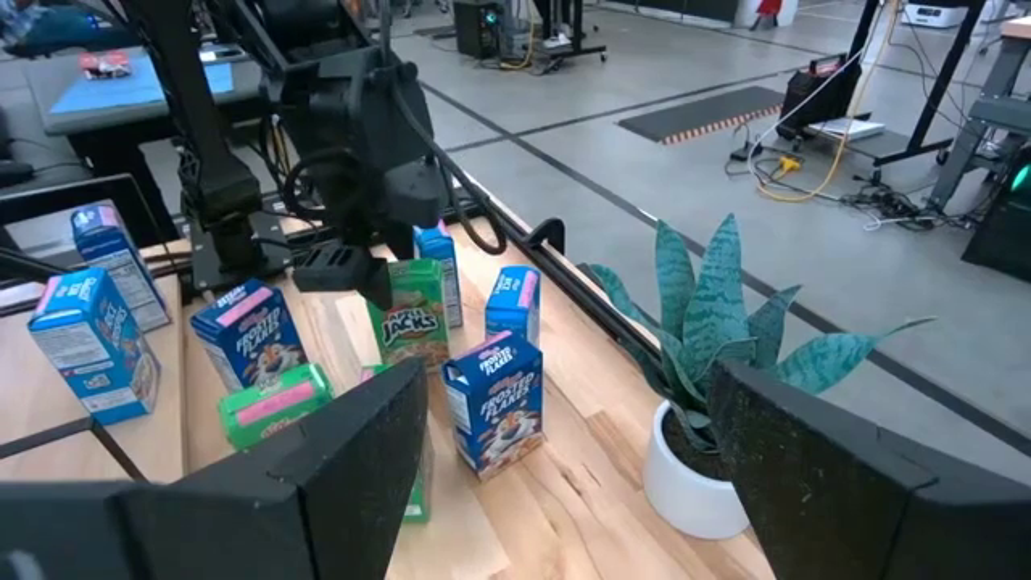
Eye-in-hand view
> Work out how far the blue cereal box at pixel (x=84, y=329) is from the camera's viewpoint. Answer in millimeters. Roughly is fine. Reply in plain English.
Close to 407 millimeters.
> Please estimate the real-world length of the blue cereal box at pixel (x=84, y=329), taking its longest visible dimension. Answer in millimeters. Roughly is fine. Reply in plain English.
Approximately 138 millimeters.
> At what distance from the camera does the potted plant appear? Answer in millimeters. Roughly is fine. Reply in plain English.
It's roughly 394 millimeters from the lens.
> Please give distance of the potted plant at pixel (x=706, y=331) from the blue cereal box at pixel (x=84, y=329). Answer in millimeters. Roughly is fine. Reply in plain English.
About 489 millimeters apart.
